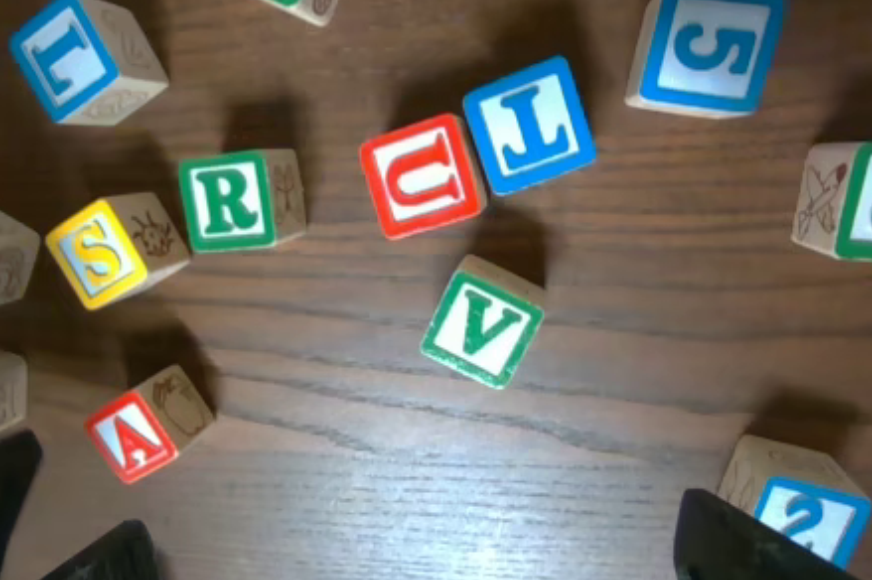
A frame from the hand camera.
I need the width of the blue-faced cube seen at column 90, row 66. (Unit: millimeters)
40 mm

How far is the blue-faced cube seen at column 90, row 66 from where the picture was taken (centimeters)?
20.2 cm

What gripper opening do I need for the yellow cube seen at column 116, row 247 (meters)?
0.040 m

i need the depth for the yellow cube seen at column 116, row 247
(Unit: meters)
0.217 m

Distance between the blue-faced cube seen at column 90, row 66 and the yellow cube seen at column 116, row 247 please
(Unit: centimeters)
5.7 cm

